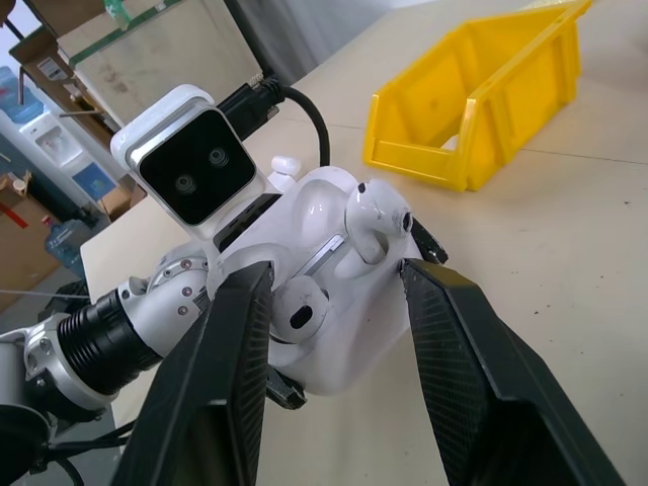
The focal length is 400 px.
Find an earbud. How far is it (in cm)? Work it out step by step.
Pixel: (377, 212)
Edges: (351, 241), (398, 193)
Size in pixels = sqrt((398 - 351)**2 + (241 - 193)**2) = 67 px
True size ~ 1.8 cm
Depth = focal length * true size / size in pixels = 400 * 1.8 / 67 = 10.7 cm
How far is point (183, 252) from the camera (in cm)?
23.6
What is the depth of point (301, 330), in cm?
10.9
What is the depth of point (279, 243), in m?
0.12
